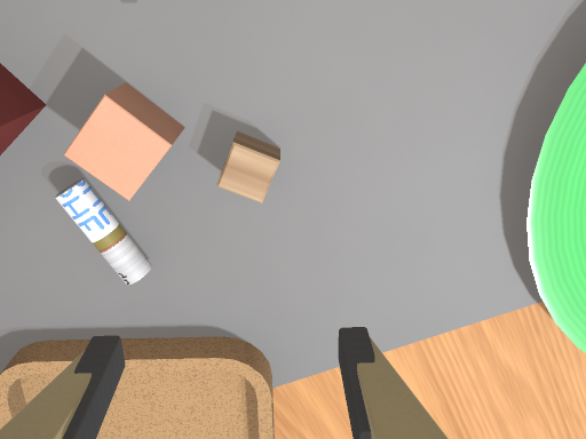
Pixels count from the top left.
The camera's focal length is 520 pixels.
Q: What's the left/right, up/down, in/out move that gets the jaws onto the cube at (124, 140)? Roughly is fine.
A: In gripper coordinates, the offset from the fingertips to the cube at (124, 140) is 5 cm left, 2 cm up and 11 cm forward.
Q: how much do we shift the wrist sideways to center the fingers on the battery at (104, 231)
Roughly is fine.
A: I need to move sideways to line up with the battery at (104, 231), and the move is 6 cm left.
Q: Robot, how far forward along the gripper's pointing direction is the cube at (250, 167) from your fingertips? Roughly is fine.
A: Moving straight along its axis, the tool tip reaches the level of the cube at (250, 167) after 11 cm.
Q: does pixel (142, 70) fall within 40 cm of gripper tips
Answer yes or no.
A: Yes
